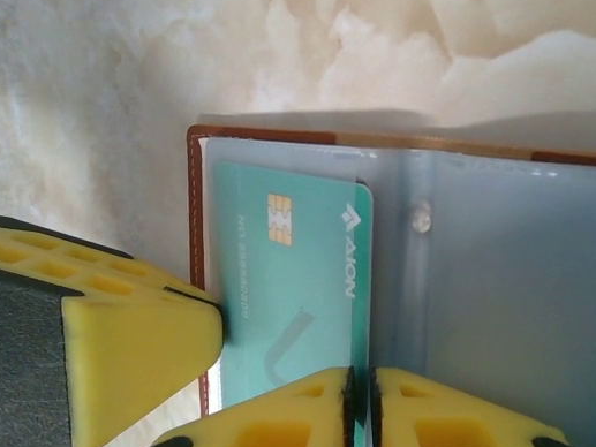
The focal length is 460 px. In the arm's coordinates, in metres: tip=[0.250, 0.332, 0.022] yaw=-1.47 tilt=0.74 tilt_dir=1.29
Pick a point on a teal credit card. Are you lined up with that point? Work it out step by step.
Teal credit card: pixel (293, 241)
Where the gripper would land, going straight down: (376, 380)
Offset right in the picture ≈ -0.026 m
Offset up in the picture ≈ 0.027 m
Picture right, in the arm's axes = (cos(yaw), sin(yaw)) = (cos(-1.47), sin(-1.47)) = (0.101, -0.995)
Picture up, in the arm's axes = (-sin(yaw), cos(yaw)) = (0.995, 0.101)
Move = offset right × picture right + offset up × picture up = -0.026 × (0.101, -0.995) + 0.027 × (0.995, 0.101) = (0.024, 0.029) m
Goal = tip + move = (0.250, 0.332) + (0.024, 0.029) = (0.274, 0.361) m
Length of the move = √(0.024² + 0.029²) = 0.038 m
Lined up (within 0.02 m)? 0.038 ≥ 0.02, so no
